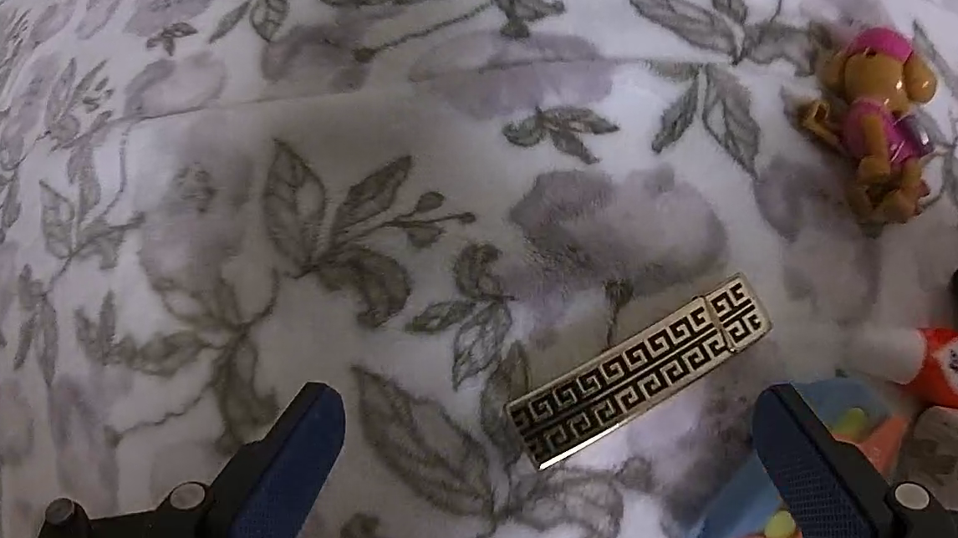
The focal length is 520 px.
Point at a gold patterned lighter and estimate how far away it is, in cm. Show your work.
Pixel: (635, 371)
Opposite edges: (623, 341), (658, 404)
Apparent size = √((658 − 623)² + (404 − 341)²) = 72 px
True size ≈ 2.0 cm
Depth = focal length × true size / apparent size = 520 × 2.0 / 72 = 14.4 cm
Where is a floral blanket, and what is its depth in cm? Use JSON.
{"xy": [348, 138], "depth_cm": 16.9}
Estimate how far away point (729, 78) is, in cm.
17.8
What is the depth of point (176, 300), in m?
0.152
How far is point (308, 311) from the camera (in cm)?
15.3
